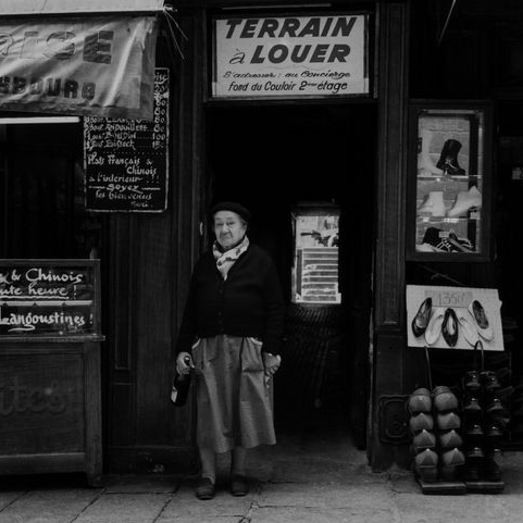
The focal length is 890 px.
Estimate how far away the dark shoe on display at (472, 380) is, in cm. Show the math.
Edge pixels: (472, 370), (472, 393)
Physical span across the view ≈ 15.3 cm
Apparent span = 393 − 370 = 23 px
Distance from the camera = focal length × physical span / apparent span = 890 × 15.3 / 23 = 592.0 cm
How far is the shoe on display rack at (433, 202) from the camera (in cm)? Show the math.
Edge pixels: (417, 208), (446, 208)
Physical span across the view ≈ 20.5 cm
Apparent span = 446 − 417 = 29 px
Distance from the camera = focal length × physical span / apparent span = 890 × 20.5 / 29 = 629.1 cm
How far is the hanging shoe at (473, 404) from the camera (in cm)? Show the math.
Edge pixels: (462, 409), (482, 409)
Physical span across the view ≈ 13.3 cm
Apparent span = 482 − 462 = 20 px
Distance from the camera = focal length × physical span / apparent span = 890 × 13.3 / 20 = 591.9 cm
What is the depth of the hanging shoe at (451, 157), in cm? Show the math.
Edge pixels: (451, 138), (451, 176)
Physical span across the view ≈ 26.9 cm
Apparent span = 176 − 138 = 38 px
Distance from the camera = focal length × physical span / apparent span = 890 × 26.9 / 38 = 630.0 cm
